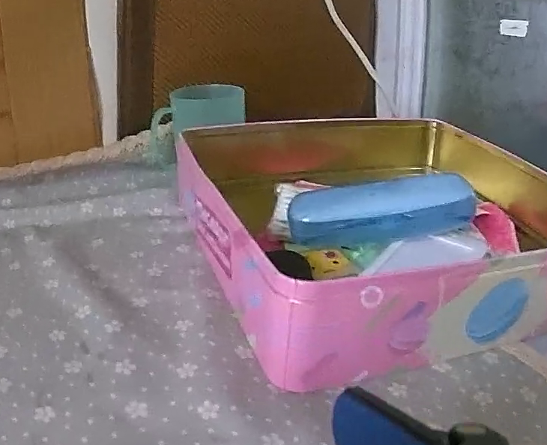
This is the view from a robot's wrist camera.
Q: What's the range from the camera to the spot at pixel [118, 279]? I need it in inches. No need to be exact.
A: Around 16 in
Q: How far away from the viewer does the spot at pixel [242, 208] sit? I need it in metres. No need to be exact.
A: Around 0.54 m
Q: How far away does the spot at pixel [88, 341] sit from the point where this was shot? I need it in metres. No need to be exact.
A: Around 0.33 m
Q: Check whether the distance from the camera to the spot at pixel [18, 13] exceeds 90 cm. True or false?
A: False
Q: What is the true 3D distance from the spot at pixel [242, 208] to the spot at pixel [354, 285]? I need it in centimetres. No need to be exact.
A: Around 27 cm
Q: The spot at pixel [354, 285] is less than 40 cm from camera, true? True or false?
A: True
